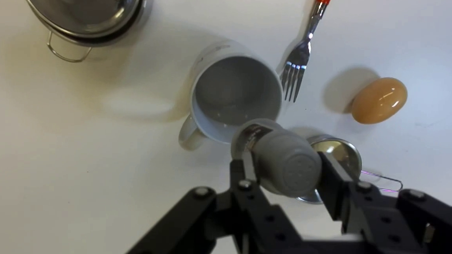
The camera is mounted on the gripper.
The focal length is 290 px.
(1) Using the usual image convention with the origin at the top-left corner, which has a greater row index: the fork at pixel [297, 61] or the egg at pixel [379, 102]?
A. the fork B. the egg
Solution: B
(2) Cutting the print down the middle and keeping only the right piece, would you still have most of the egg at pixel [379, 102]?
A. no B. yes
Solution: B
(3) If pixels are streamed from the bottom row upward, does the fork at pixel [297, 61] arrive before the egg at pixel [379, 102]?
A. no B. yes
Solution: A
